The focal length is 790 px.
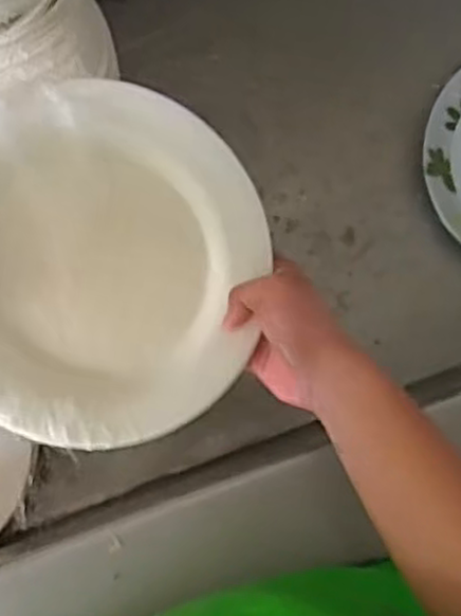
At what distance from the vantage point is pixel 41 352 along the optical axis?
53.6 cm

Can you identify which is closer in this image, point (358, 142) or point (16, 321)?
point (16, 321)

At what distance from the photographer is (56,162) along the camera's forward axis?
0.534 meters

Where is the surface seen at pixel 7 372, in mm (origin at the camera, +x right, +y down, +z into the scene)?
(-149, 44, 530)

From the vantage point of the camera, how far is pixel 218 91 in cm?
83.3

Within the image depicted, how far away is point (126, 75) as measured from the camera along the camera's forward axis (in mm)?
812

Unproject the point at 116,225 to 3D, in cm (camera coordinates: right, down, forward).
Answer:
(-7.7, -5.5, 54.7)

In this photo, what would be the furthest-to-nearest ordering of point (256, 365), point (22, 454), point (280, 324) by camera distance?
point (22, 454) → point (256, 365) → point (280, 324)

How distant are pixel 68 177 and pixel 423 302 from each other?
0.412 metres

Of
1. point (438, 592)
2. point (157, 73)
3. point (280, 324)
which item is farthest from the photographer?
point (157, 73)

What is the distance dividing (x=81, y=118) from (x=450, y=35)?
470 mm

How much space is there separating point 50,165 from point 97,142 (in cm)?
3.5

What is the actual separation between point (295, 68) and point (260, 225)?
0.347 metres

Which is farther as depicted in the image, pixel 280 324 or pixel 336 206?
pixel 336 206

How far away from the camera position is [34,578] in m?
0.590

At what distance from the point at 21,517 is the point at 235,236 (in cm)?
37.0

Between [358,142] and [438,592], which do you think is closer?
[438,592]

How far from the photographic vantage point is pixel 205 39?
843 mm

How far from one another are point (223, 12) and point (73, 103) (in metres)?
0.374

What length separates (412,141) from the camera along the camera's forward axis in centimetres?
82.2

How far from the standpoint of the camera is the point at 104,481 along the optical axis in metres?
0.764

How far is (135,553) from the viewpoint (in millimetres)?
591

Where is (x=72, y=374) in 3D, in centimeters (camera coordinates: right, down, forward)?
(-10.9, 4.6, 54.2)
